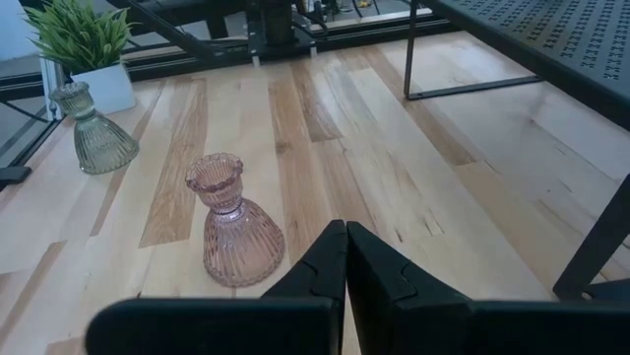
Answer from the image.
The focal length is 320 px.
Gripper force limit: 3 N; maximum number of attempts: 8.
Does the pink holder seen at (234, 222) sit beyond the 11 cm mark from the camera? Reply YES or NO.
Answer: YES
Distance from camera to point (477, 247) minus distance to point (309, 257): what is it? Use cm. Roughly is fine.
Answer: Point (477, 247) sits 18 cm further back.
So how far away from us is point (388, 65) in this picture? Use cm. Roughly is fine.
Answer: Around 52 cm.
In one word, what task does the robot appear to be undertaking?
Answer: Grasping
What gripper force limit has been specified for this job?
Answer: 3 N
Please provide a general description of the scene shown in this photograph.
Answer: The photograph shows a light wooden surface with two ribbed glass objects on it, one pink and one greenish-grey. A green plant in a white pot stands at the upper left, and a black perforated metal stand is at the right. Dark gripper fingers are visible at the bottom of the view.
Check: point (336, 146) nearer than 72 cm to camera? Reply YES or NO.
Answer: YES
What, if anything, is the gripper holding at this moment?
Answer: Nothing.
